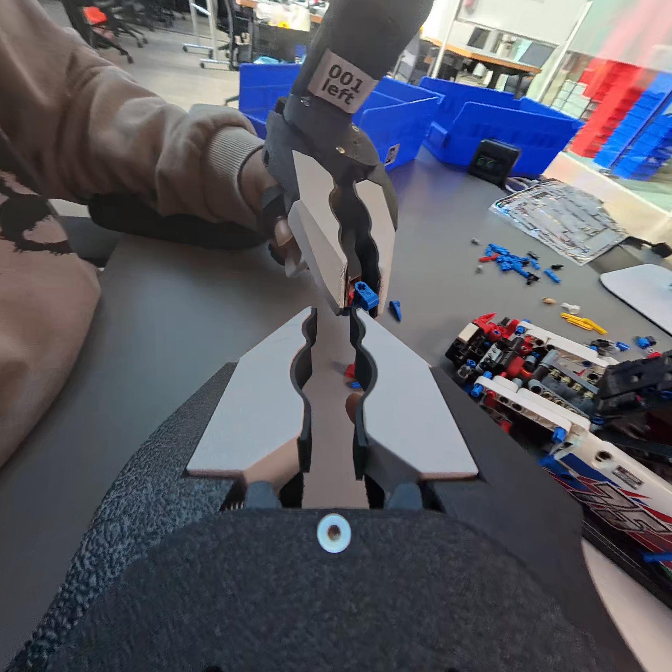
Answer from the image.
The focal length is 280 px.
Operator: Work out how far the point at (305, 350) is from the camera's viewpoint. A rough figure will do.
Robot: Around 10 cm.
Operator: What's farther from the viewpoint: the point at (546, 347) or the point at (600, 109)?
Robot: The point at (600, 109).
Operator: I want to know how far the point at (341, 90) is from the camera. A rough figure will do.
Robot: Around 19 cm.
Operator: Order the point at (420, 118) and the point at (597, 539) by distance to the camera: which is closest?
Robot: The point at (597, 539).
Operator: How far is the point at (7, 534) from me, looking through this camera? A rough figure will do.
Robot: Around 13 cm.
